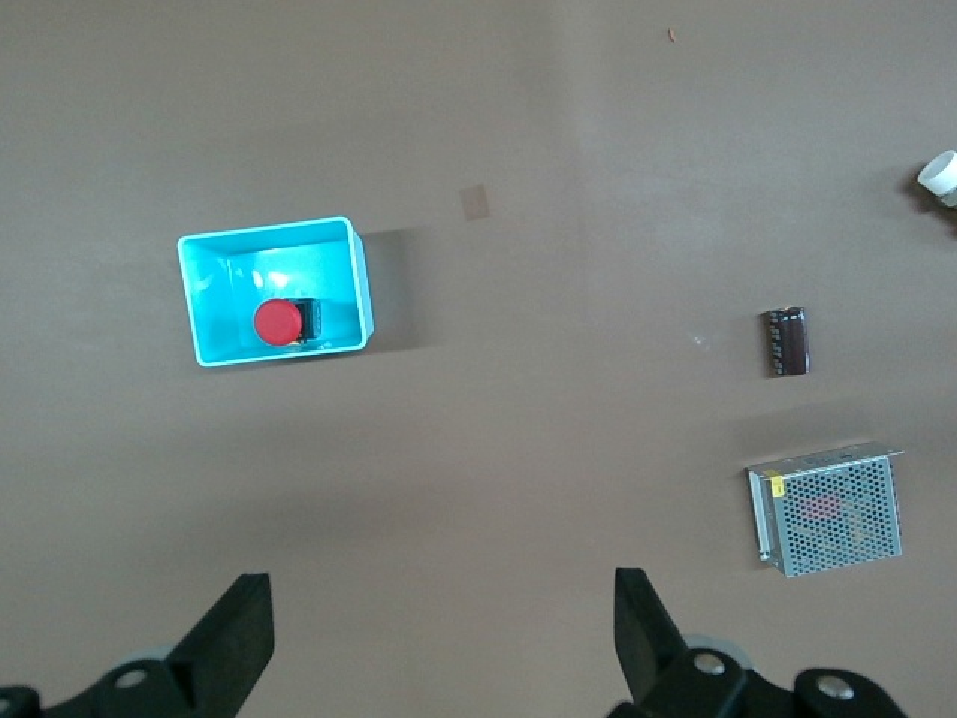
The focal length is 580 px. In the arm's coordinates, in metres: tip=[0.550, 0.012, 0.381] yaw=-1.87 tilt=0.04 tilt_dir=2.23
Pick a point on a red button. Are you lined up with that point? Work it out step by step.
Red button: at (274, 322)
Where the gripper would land: (481, 383)
Error right in the image ≈ -0.164 m
Error up in the image ≈ 0.064 m
Image right, in the arm's axes = (cos(yaw), sin(yaw)) = (cos(-1.87), sin(-1.87)) = (-0.295, -0.956)
Image up, in the arm's axes = (-sin(yaw), cos(yaw)) = (0.956, -0.295)
Move = error right × image right + error up × image up = -0.164 × (-0.295, -0.956) + 0.064 × (0.956, -0.295) = (0.110, 0.138) m
Target = tip + move = (0.550, 0.012) + (0.110, 0.138) = (0.660, 0.150) m
Distance to move = √(0.110² + 0.138²) = 0.176 m
Lined up (within 0.02 m)? 0.176 ≥ 0.02, so no
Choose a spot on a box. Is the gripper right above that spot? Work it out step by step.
Box: at (202, 322)
Where the gripper would land: (481, 383)
Error right in the image ≈ -0.233 m
Error up in the image ≈ 0.065 m
Image right, in the arm's axes = (cos(yaw), sin(yaw)) = (cos(-1.87), sin(-1.87)) = (-0.295, -0.956)
Image up, in the arm's axes = (-sin(yaw), cos(yaw)) = (0.956, -0.295)
Move = error right × image right + error up × image up = -0.233 × (-0.295, -0.956) + 0.065 × (0.956, -0.295) = (0.131, 0.204) m
Target = tip + move = (0.550, 0.012) + (0.131, 0.204) = (0.681, 0.216) m
Distance to move = √(0.131² + 0.204²) = 0.242 m
Lined up (within 0.02 m)? 0.242 ≥ 0.02, so no
